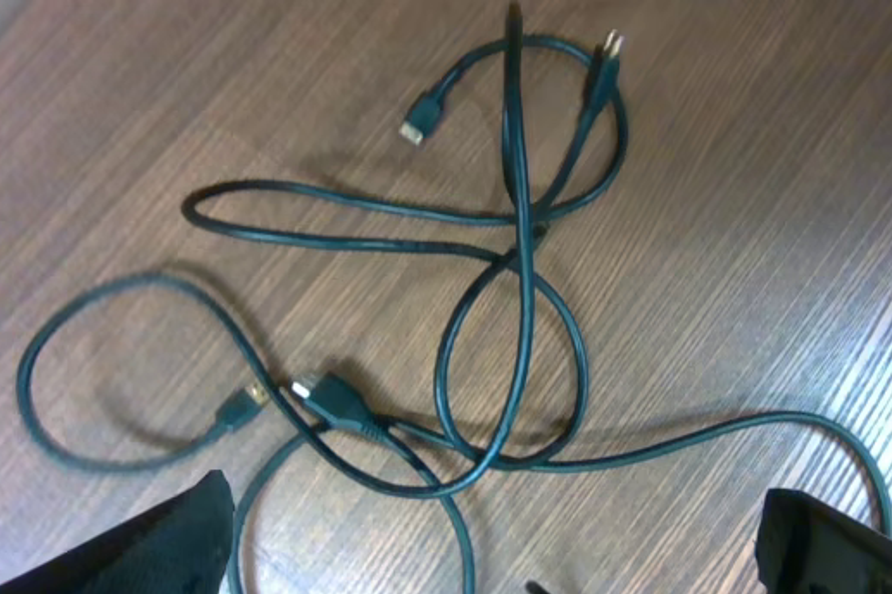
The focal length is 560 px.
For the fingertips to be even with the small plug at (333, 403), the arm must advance 0.161 m.
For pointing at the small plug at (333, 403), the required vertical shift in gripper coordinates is down.
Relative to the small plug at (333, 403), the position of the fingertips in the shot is lower.
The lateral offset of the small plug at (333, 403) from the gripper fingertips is 0.085 m left.
